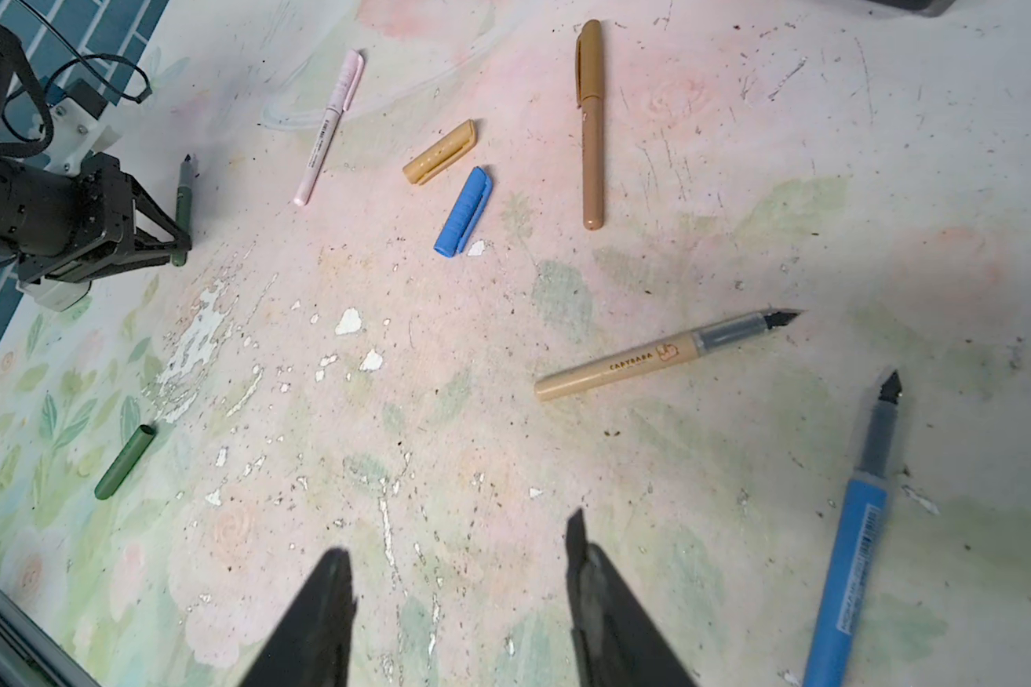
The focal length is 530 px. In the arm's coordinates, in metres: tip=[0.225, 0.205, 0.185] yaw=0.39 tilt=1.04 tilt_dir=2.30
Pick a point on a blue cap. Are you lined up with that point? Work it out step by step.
Blue cap: at (453, 239)
Going straight down, the gripper lands at: (644, 570)
Error right in the picture ≈ -0.085 m
Error up in the picture ≈ 0.171 m
Picture right, in the arm's axes = (cos(yaw), sin(yaw)) = (cos(0.39), sin(0.39)) = (0.925, 0.380)
Picture up, in the arm's axes = (-sin(yaw), cos(yaw)) = (-0.380, 0.925)
Move = error right × picture right + error up × picture up = -0.085 × (0.925, 0.380) + 0.171 × (-0.380, 0.925) = (-0.144, 0.126) m
Target = tip + move = (0.225, 0.205) + (-0.144, 0.126) = (0.081, 0.331) m
Length of the move = √((-0.144)² + 0.126²) = 0.191 m
Lined up (within 0.02 m)? 0.191 ≥ 0.02, so no
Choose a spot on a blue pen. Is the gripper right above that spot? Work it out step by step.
Blue pen: at (866, 494)
Going straight down, the gripper lands at: (644, 570)
Error right in the picture ≈ 0.085 m
Error up in the picture ≈ 0.023 m
Picture right, in the arm's axes = (cos(yaw), sin(yaw)) = (cos(0.39), sin(0.39)) = (0.925, 0.380)
Picture up, in the arm's axes = (-sin(yaw), cos(yaw)) = (-0.380, 0.925)
Move = error right × picture right + error up × picture up = 0.085 × (0.925, 0.380) + 0.023 × (-0.380, 0.925) = (0.070, 0.054) m
Target = tip + move = (0.225, 0.205) + (0.070, 0.054) = (0.295, 0.259) m
Length of the move = √(0.070² + 0.054²) = 0.088 m
Lined up (within 0.02 m)? 0.088 ≥ 0.02, so no
